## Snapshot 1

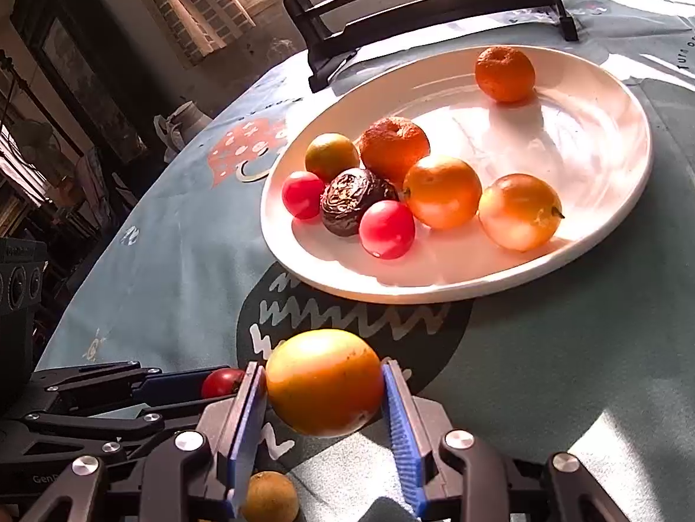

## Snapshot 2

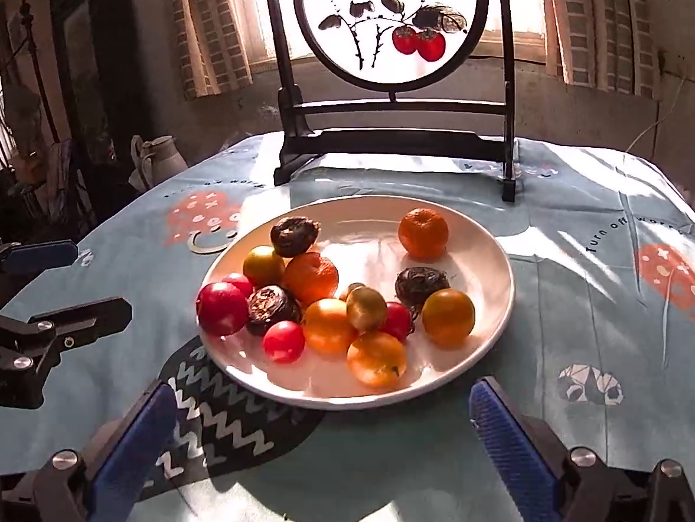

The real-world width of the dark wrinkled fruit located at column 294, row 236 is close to 4 cm.
